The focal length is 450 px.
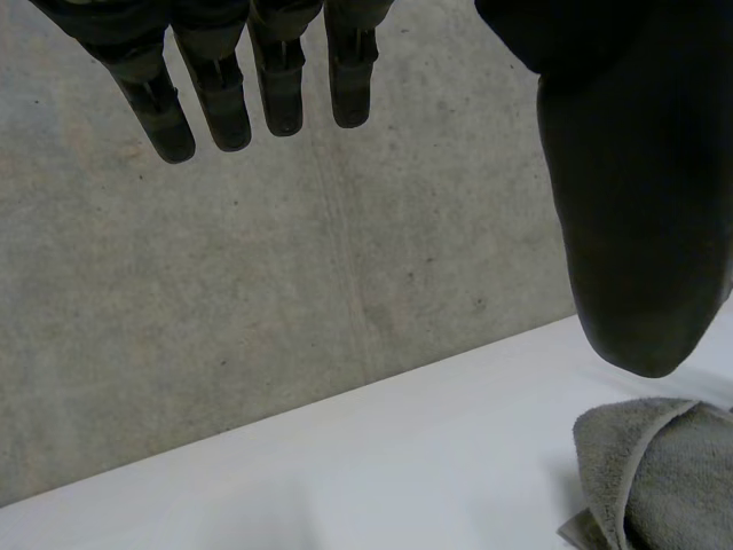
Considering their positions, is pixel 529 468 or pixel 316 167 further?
pixel 316 167

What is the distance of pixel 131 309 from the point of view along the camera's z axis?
603 millimetres

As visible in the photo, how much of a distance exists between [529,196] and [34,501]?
0.85 m

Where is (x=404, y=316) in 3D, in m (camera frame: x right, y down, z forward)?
(0.060, 0.061, 0.727)

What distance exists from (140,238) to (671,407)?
24.11 inches

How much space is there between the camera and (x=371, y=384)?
0.72 metres

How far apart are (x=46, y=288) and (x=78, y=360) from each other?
102 mm

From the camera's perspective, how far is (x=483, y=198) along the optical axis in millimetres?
745

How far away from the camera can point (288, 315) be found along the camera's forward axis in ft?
2.20

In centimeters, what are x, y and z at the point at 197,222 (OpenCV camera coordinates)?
(-23.3, -7.7, 61.6)

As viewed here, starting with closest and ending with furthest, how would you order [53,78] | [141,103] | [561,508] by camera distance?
[141,103]
[561,508]
[53,78]

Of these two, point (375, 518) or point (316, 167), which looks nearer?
point (375, 518)

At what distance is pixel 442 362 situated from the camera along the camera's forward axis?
739 millimetres

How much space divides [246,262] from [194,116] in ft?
0.69

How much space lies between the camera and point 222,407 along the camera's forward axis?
0.66 meters

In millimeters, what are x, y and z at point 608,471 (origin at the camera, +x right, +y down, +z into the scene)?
(171, 137, 317)

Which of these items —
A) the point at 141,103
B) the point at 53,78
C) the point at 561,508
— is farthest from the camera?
the point at 53,78

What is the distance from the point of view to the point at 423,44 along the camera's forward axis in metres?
0.68

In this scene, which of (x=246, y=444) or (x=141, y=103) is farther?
(x=246, y=444)

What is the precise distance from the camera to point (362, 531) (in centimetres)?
41.9

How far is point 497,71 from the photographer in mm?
723

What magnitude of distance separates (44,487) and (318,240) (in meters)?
0.50

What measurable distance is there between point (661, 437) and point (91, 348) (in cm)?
64.4
